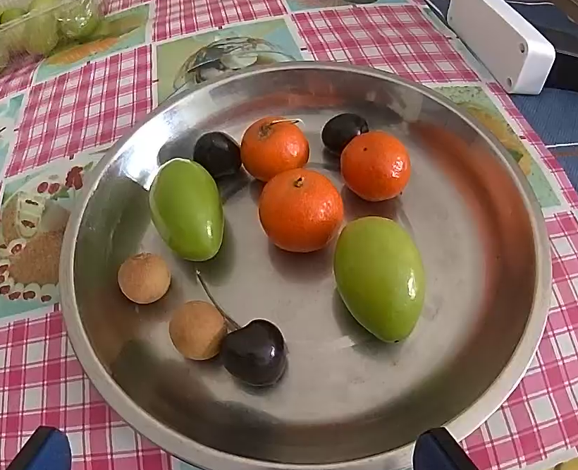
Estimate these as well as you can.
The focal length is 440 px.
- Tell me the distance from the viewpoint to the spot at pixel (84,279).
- Approximately 185 millimetres.
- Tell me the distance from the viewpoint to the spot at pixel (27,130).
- Approximately 300 millimetres.
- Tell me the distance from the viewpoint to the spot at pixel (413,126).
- Approximately 242 millimetres.
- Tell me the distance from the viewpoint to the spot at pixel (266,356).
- Approximately 167 millimetres.
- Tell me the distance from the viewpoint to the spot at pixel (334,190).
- Approximately 198 millimetres.
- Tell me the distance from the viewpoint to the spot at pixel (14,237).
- Approximately 239 millimetres.
